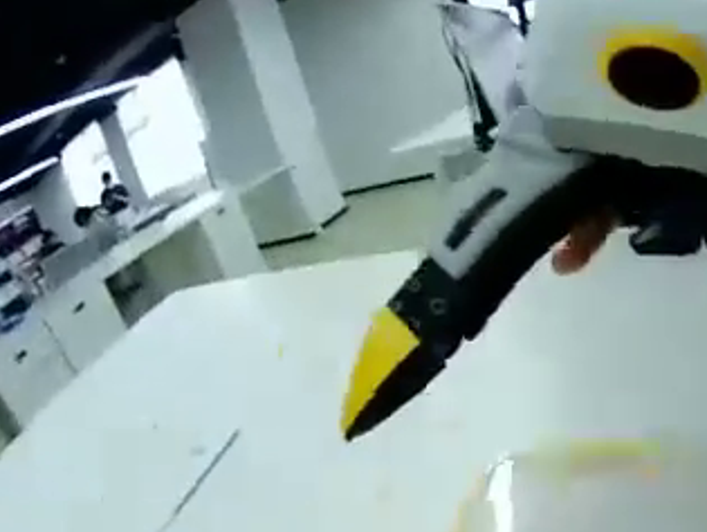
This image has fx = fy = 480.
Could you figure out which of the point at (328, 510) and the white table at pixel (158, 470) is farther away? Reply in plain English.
In this photo, of the point at (328, 510) and the white table at pixel (158, 470), the more distant one is the white table at pixel (158, 470).
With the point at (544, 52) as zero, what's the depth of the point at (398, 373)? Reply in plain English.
From the viewpoint, the point at (398, 373) is farther than the point at (544, 52) by approximately 4.4 centimeters.
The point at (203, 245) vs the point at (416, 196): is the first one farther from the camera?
nope
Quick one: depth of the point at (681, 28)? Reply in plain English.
In camera coordinates, the point at (681, 28) has a depth of 8.0 centimeters.
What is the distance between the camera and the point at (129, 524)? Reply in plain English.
The point at (129, 524) lies at roughly 38.5 centimeters from the camera.
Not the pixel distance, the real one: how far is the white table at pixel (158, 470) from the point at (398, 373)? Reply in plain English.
The white table at pixel (158, 470) and the point at (398, 373) are 42.0 centimeters apart.
